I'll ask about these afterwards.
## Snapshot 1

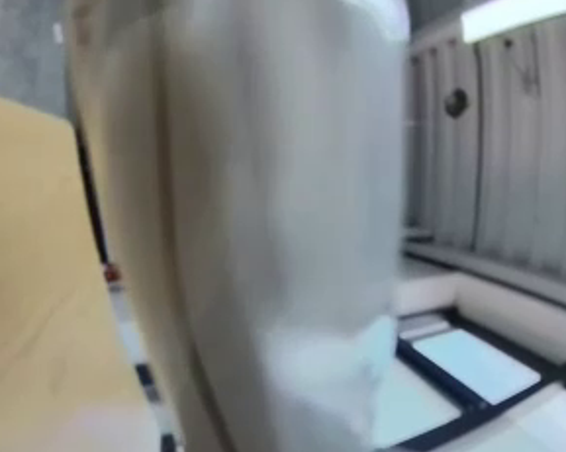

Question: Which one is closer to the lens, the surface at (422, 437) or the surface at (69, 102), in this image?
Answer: surface at (422, 437)

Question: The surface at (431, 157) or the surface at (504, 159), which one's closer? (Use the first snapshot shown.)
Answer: surface at (504, 159)

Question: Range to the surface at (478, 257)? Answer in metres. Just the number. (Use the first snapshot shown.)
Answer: 1.90

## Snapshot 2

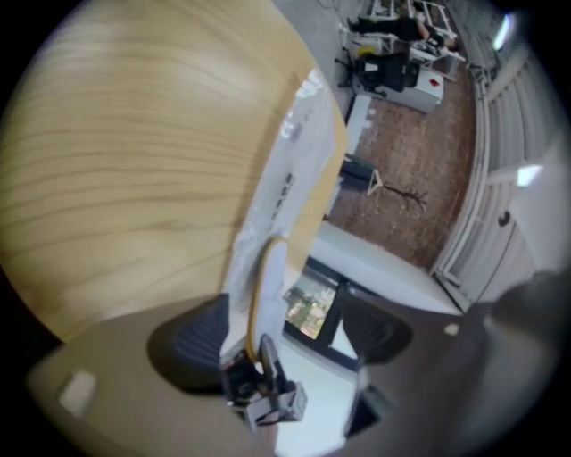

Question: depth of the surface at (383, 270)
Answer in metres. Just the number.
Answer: 1.19

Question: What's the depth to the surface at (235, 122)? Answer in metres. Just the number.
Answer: 0.09

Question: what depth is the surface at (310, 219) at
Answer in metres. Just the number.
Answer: 0.37

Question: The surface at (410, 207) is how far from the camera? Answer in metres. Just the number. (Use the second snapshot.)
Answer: 1.73

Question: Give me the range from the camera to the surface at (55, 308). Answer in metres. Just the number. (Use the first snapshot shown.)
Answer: 0.27

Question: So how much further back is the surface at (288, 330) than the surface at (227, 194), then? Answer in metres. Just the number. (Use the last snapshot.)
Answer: 0.54

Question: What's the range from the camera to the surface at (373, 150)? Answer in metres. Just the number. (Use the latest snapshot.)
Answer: 1.89

